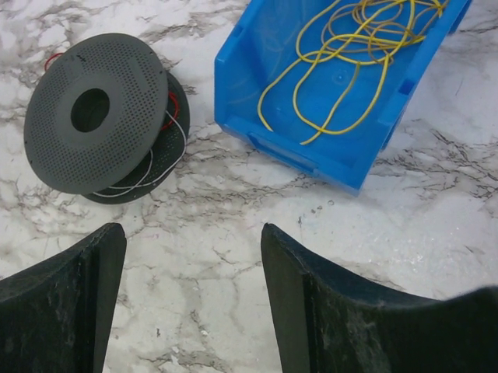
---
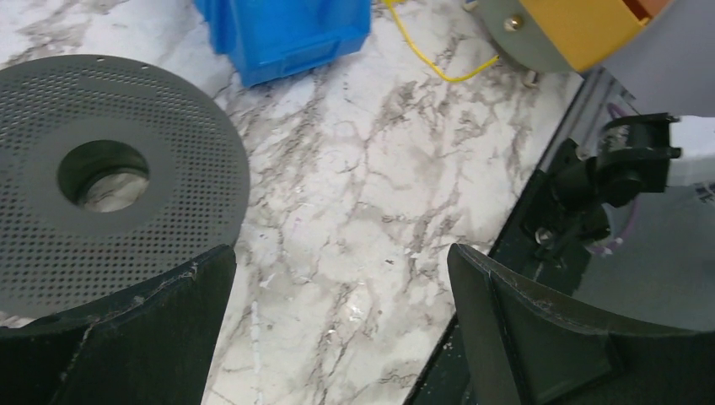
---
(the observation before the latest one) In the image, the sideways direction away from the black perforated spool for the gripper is right.
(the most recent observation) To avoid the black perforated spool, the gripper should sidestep right.
